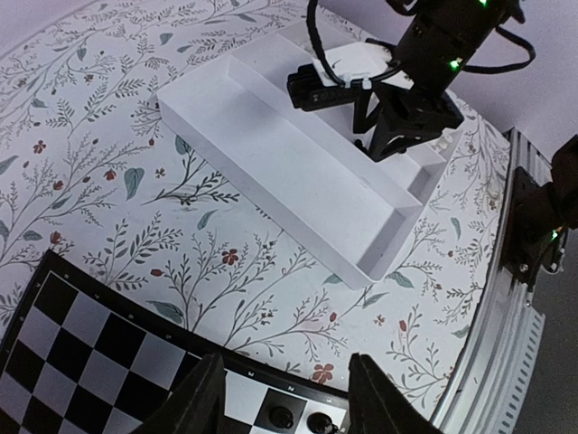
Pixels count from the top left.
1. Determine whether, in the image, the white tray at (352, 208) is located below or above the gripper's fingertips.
above
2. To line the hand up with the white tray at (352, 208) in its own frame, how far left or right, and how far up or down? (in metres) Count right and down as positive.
+0.06, +0.04
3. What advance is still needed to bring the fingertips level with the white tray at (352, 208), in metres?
0.21
